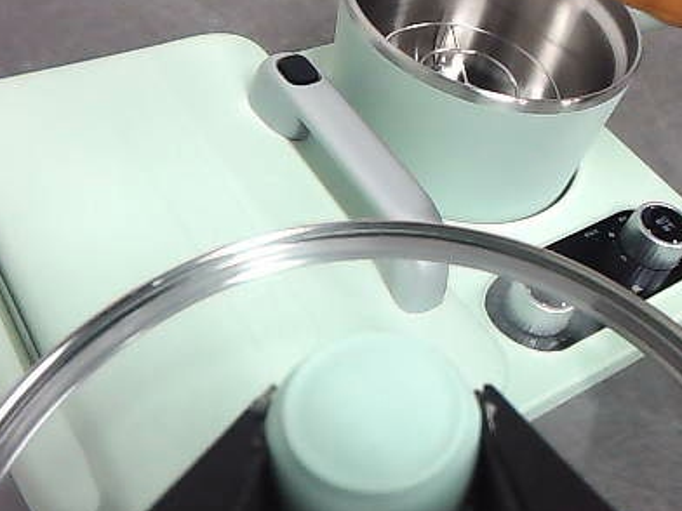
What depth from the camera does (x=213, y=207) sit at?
35.7 cm

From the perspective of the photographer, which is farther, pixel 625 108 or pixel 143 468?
pixel 625 108

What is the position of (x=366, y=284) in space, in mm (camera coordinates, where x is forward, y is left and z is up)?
(348, -11, -13)

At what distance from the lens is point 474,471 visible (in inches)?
4.26

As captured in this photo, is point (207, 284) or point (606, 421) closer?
point (207, 284)

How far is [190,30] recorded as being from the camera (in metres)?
0.566

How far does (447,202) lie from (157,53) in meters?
0.172

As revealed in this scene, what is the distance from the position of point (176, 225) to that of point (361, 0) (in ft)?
0.523

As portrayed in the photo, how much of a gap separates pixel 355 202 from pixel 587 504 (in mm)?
285

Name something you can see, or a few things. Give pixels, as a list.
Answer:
- lid (675, 386)

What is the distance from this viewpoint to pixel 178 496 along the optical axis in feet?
0.300

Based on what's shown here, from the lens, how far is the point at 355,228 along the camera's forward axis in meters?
0.192

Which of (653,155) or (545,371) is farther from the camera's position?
(653,155)

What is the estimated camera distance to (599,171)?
0.455 metres

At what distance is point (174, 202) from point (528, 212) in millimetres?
186

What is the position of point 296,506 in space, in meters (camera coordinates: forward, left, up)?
(0.106, 0.006, -0.033)

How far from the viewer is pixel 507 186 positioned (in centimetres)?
39.6

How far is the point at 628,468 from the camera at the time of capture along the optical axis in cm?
40.1
